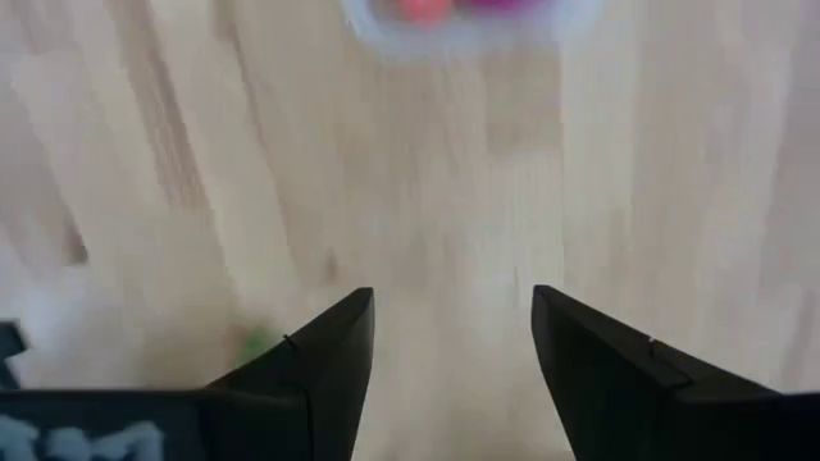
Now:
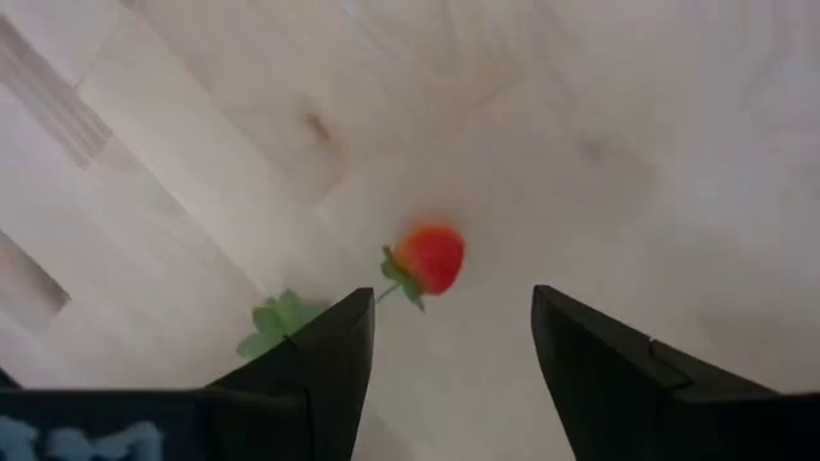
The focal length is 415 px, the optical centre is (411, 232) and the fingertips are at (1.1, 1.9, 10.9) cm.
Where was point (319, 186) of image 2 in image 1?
[315, 284]
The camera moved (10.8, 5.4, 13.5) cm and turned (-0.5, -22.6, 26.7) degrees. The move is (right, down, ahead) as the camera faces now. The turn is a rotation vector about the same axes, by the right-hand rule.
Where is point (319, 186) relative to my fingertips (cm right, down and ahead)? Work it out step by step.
Match in image 1: (315, 284)
Lens distortion: small
Corrected for the turn = (315, 284) rotated by (0.5, 22.6, -26.7) degrees = (508, 280)
Parallax in x = 508 − 319 = 189 px
Pixels from centre = 508 − 411 = 97 px
Depth = (focal length × move right − pixels from centre × move ahead) ÷ parallax = (415 × 10.8 − 97 × 13.5) ÷ 189 = (4482 − 1309.5) ÷ 189 = 3172.5 ÷ 189 = 16.8 cm
Right of the camera = (x − centre x) × depth ÷ focal length = (319 − 411) × 16.8 ÷ 415 = -3.7 cm
Down from the camera = (y − centre y) × depth ÷ focal length = (186 − 232) × 16.8 ÷ 415 = -1.9 cm
Offset = (right, down, depth) − fingertips = (-3.7, -1.9, 16.8) − (1.1, 1.9, 10.9) = (-4.8, -3.8, 5.9) cm
Would the fingertips close on that exact spot? no
